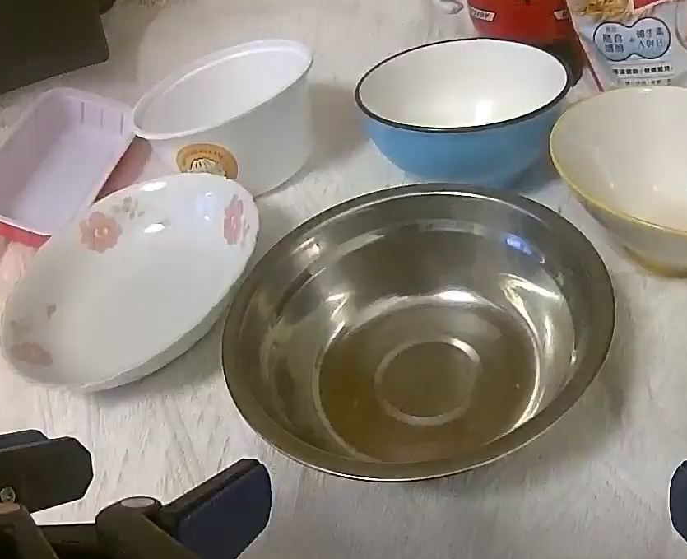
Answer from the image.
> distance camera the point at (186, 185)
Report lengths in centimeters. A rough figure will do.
roughly 43cm
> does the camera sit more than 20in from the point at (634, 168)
no
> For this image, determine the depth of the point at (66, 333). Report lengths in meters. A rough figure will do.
roughly 0.39m
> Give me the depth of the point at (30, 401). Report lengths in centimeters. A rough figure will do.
roughly 36cm
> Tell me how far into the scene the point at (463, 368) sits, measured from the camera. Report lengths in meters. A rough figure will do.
roughly 0.30m
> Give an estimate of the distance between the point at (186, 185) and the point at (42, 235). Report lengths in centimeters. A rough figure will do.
roughly 13cm
